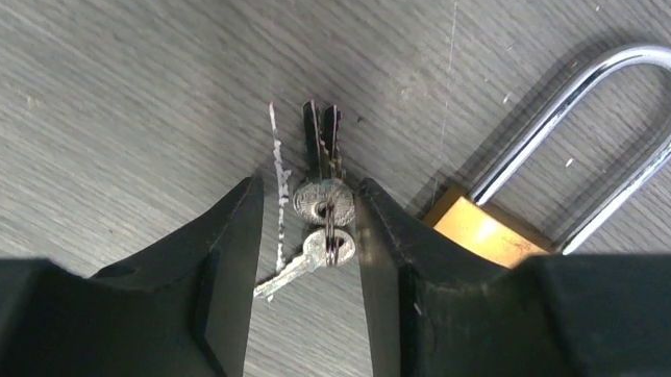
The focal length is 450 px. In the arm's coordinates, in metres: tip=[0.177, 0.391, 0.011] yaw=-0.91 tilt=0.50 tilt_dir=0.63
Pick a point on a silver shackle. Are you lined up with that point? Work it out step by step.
Silver shackle: at (625, 56)
Spot straight below the gripper: (306, 185)
Offset right in the picture ≈ 0.091 m
Offset up in the picture ≈ 0.046 m
Picture right, in the arm's axes = (cos(yaw), sin(yaw)) = (cos(-0.91), sin(-0.91)) = (0.614, -0.790)
Picture up, in the arm's axes = (-sin(yaw), cos(yaw)) = (0.790, 0.614)
Move = offset right × picture right + offset up × picture up = 0.091 × (0.614, -0.790) + 0.046 × (0.790, 0.614) = (0.092, -0.044) m
Goal = tip + move = (0.177, 0.391) + (0.092, -0.044) = (0.269, 0.347) m
Distance to move = √(0.092² + (-0.044)²) = 0.102 m
Lined up (within 0.02 m)? 0.102 ≥ 0.02, so no
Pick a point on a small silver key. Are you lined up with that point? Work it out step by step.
Small silver key: at (309, 259)
Spot straight below the gripper: (306, 185)
Offset right in the picture ≈ 0.002 m
Offset up in the picture ≈ -0.030 m
Picture right, in the arm's axes = (cos(yaw), sin(yaw)) = (cos(-0.91), sin(-0.91)) = (0.614, -0.790)
Picture up, in the arm's axes = (-sin(yaw), cos(yaw)) = (0.790, 0.614)
Move = offset right × picture right + offset up × picture up = 0.002 × (0.614, -0.790) + (-0.030) × (0.790, 0.614) = (-0.022, -0.020) m
Goal = tip + move = (0.177, 0.391) + (-0.022, -0.020) = (0.155, 0.371) m
Distance to move = √((-0.022)² + (-0.020)²) = 0.030 m
Lined up (within 0.02 m)? 0.030 ≥ 0.02, so no
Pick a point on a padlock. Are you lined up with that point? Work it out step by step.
Padlock: at (485, 230)
Spot straight below the gripper: (306, 185)
Offset right in the picture ≈ 0.057 m
Offset up in the picture ≈ -0.009 m
Picture right, in the arm's axes = (cos(yaw), sin(yaw)) = (cos(-0.91), sin(-0.91)) = (0.614, -0.790)
Picture up, in the arm's axes = (-sin(yaw), cos(yaw)) = (0.790, 0.614)
Move = offset right × picture right + offset up × picture up = 0.057 × (0.614, -0.790) + (-0.009) × (0.790, 0.614) = (0.028, -0.051) m
Goal = tip + move = (0.177, 0.391) + (0.028, -0.051) = (0.205, 0.340) m
Distance to move = √(0.028² + (-0.051)²) = 0.058 m
Lined up (within 0.02 m)? 0.058 ≥ 0.02, so no
